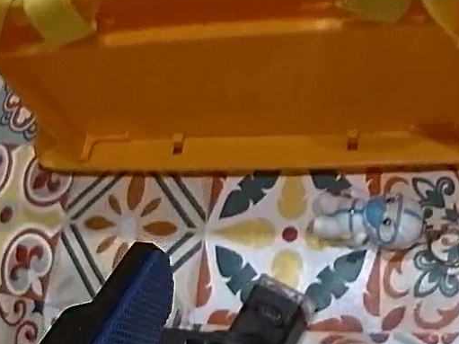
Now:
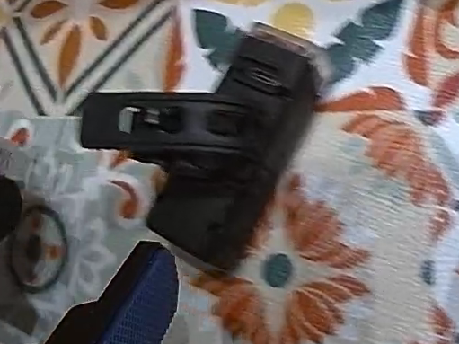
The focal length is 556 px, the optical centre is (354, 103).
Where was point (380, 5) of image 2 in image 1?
[349, 256]
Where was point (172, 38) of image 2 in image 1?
[200, 266]
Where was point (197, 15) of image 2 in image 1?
[218, 251]
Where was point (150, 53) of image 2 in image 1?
[184, 275]
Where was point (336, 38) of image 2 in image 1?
[317, 279]
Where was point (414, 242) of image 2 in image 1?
out of view
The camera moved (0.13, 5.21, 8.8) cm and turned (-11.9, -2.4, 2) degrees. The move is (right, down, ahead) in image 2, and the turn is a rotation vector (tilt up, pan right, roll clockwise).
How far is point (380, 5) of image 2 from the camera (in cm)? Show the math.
Match in image 1: (349, 256)
Lens distortion: small
Corrected for the turn = (349, 256) rotated by (11.9, 2.4, -2) degrees = (375, 137)
Shift in y = 137 - 5 = 132 px
Pixels from centre = 137 - 103 = 34 px
Depth = (focal length * move down - pixels from centre * move ahead) / shift = (556 * 5.21 - 34 * 8.8) / 132 = (2896.76 - 299.2) / 132 = 2597.56 / 132 = 19.7 cm
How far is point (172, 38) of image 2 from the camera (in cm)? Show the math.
Match in image 1: (200, 266)
Lens distortion: too large to triangulate
Estimated depth ~ 19.4 cm
